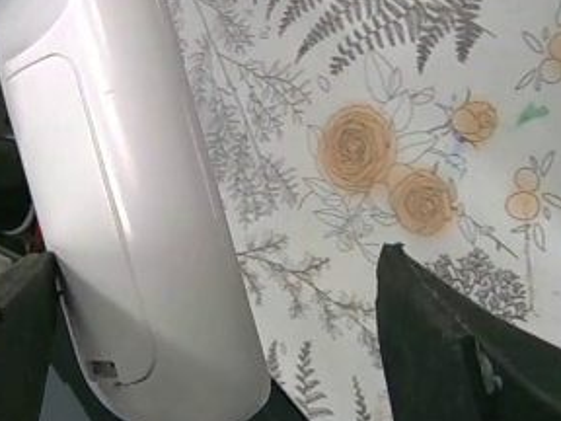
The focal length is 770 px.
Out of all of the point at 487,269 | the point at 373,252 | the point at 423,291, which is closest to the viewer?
the point at 423,291

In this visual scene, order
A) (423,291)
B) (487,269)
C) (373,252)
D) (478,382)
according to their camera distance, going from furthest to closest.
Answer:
(373,252)
(487,269)
(423,291)
(478,382)

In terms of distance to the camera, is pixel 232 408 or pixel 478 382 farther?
pixel 232 408

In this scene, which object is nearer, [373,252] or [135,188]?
[135,188]

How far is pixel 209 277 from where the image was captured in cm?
13.4

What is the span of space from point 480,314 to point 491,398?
25 mm

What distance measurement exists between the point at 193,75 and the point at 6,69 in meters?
0.277

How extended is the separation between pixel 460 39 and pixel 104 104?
219 mm

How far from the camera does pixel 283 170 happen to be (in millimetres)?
372

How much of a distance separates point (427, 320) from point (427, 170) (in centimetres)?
21.4

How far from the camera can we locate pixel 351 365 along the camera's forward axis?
34.5 cm

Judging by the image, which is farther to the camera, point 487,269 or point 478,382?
point 487,269

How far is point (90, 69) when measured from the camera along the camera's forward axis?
0.418 ft

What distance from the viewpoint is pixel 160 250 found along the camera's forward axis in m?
0.131

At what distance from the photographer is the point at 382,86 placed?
336 mm

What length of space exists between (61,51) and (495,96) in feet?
0.702

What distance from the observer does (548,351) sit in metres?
0.099

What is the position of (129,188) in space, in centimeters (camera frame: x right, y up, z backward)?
(-2.6, 0.4, -12.9)

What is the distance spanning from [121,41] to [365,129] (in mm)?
224

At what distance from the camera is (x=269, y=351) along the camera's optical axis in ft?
1.232

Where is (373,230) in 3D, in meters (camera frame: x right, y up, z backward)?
(0.040, -0.009, -0.339)

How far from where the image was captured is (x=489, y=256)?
0.306m

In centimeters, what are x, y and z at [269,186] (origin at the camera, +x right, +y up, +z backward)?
(-0.6, 1.2, -37.7)
